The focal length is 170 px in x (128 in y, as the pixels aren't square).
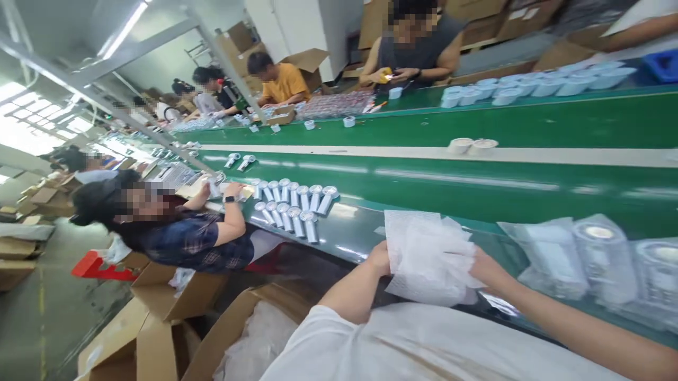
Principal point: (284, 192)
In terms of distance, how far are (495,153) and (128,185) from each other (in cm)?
126.1

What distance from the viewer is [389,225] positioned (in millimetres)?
468

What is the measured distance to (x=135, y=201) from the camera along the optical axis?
582 millimetres

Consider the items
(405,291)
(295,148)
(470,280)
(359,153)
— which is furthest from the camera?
(295,148)

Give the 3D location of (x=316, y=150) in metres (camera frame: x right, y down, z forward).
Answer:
(0.185, -0.316, 0.955)

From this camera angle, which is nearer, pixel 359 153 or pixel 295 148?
pixel 359 153

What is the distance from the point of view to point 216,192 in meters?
0.94

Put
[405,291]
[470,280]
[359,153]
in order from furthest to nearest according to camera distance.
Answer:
[359,153] > [405,291] > [470,280]

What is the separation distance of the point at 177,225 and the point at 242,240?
0.35m

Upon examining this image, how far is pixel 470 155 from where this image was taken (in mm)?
633

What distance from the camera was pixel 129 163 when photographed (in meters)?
2.27

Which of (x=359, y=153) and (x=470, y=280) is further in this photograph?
(x=359, y=153)

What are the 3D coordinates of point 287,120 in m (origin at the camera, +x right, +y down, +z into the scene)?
(0.025, -0.717, 1.261)

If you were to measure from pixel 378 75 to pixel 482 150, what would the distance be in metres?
0.79

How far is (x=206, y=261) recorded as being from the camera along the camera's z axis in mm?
782

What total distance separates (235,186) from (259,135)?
101.4 cm

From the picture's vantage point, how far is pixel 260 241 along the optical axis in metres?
0.95

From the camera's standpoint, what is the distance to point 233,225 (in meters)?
0.80

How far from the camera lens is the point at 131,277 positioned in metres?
2.25

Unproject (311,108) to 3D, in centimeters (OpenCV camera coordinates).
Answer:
(19.6, -79.3, 119.1)

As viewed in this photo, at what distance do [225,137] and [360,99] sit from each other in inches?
58.11

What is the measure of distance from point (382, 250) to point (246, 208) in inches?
26.34
